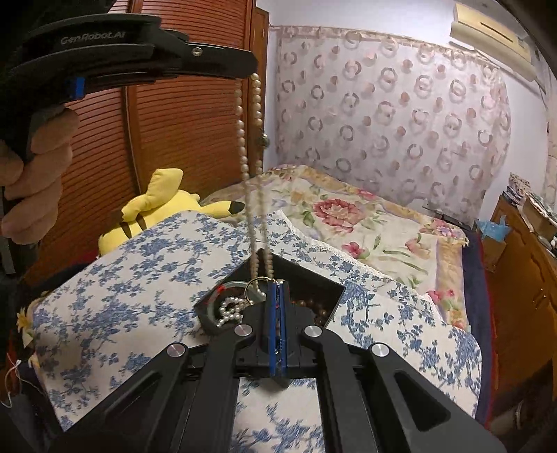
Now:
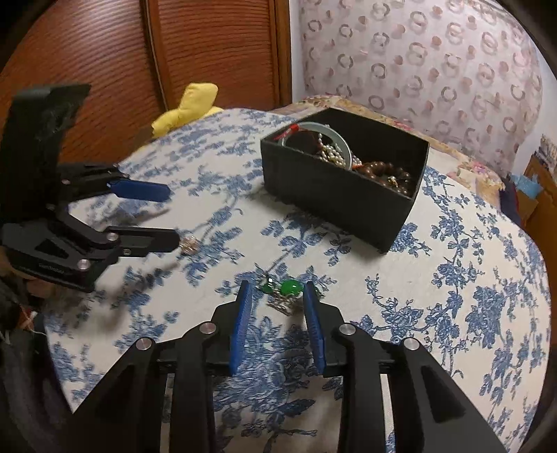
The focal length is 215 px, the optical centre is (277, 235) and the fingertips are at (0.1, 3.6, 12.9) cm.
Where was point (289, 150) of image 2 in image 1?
[209, 320]
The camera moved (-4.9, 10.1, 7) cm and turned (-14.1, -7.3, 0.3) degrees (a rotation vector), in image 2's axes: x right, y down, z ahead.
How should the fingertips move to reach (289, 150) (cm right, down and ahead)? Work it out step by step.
Same point in image 1: (209, 320)
Lens distortion: too large to triangulate
Depth by eye ≈ 15.2 cm
Right of the camera ≈ 0.9 cm
Down from the camera ≈ -6.4 cm
Offset = (right, down, depth) - fingertips = (0.9, -6.4, 15.2) - (0.1, 3.6, 12.9) = (0.8, -10.0, 2.3) cm
Between the fingers? no
